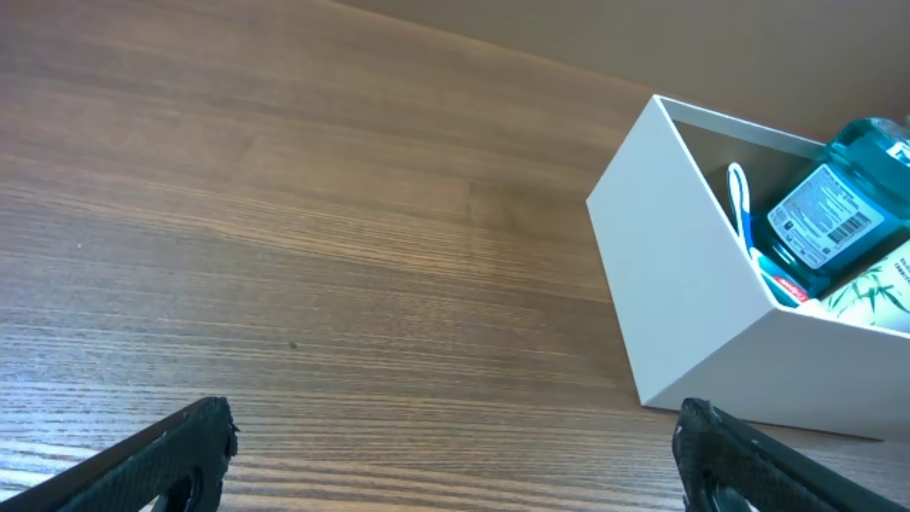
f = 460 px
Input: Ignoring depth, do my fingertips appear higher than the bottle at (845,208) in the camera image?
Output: no
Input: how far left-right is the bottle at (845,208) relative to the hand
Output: 0.270 m right
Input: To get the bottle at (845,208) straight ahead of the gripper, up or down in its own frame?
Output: down
